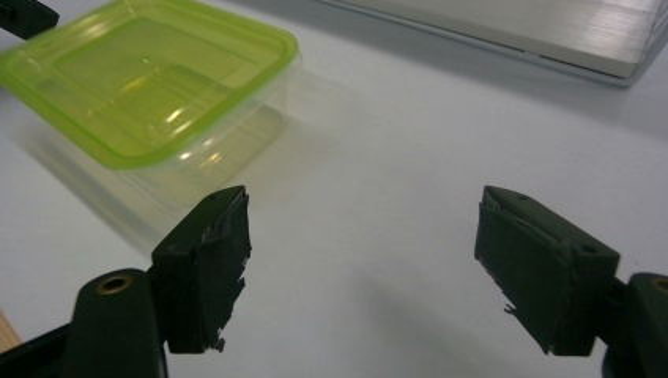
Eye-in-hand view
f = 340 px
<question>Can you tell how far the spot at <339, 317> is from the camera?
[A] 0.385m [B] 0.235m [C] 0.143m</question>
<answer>[C]</answer>
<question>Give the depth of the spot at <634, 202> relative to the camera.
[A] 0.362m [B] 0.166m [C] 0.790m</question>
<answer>[B]</answer>
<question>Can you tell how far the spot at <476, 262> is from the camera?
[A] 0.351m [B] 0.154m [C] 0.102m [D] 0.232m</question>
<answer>[B]</answer>
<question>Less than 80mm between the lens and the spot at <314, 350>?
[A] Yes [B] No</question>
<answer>[B]</answer>
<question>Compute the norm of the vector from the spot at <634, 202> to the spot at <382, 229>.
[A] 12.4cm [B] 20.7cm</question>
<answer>[A]</answer>
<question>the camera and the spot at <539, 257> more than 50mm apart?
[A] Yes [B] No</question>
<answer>[A]</answer>
